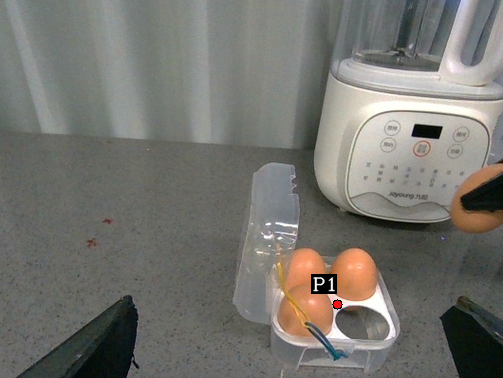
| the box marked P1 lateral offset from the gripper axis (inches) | right 2.2 |
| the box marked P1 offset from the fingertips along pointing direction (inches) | 6.2 |
